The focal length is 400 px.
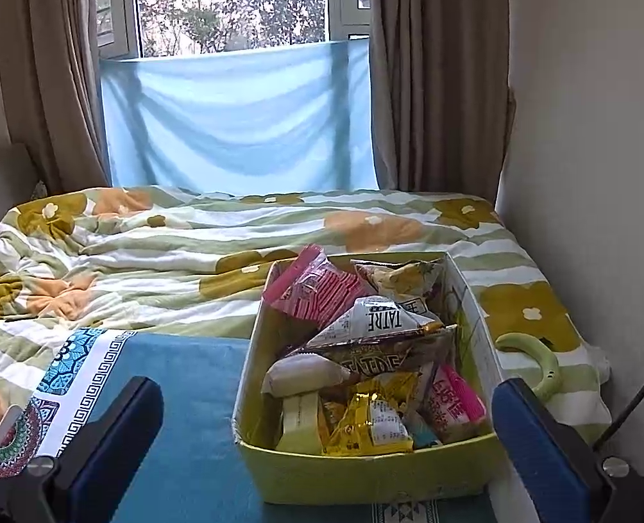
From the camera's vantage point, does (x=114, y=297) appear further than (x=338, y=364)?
Yes

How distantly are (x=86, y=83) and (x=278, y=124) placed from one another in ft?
2.873

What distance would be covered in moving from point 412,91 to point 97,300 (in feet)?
4.236

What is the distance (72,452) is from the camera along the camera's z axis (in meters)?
0.076

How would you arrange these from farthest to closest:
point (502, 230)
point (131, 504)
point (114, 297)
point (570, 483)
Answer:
point (502, 230), point (114, 297), point (131, 504), point (570, 483)

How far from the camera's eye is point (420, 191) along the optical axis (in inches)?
63.97

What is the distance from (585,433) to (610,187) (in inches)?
24.58

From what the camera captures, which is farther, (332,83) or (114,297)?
(332,83)

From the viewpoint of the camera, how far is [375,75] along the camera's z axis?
134.5 cm

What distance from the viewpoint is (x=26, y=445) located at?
0.388 metres

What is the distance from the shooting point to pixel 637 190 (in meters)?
0.698

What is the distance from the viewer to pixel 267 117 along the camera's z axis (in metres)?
1.618

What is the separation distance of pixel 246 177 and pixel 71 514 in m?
1.760

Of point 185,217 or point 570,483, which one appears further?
point 185,217

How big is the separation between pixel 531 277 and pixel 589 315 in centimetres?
22.4

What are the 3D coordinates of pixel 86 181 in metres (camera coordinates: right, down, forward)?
(-1.058, -0.366, 1.515)

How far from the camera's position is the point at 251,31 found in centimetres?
143.1

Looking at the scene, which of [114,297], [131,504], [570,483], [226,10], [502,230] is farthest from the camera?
[226,10]

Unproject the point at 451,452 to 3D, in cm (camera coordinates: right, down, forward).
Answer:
(10.8, 15.9, 28.8)

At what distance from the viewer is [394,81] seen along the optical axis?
53.30 inches

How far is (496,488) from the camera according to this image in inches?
13.37

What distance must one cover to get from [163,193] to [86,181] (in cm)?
42.8

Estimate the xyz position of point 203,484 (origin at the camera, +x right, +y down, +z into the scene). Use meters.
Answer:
(-0.140, 0.261, 0.394)
